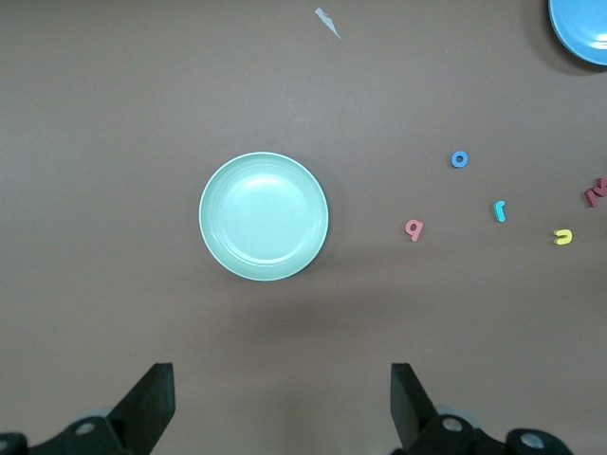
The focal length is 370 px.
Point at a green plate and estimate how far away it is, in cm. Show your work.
Position in the image: (263, 215)
Opposite edges: (198, 216), (328, 216)
Apparent span = 328 - 198 = 130 px
Actual span ≈ 19.8 cm
Distance = focal length × actual span / apparent span = 370 × 19.8 / 130 = 56.4 cm
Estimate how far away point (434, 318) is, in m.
0.608
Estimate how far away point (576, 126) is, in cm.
56.0
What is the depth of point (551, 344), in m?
0.612
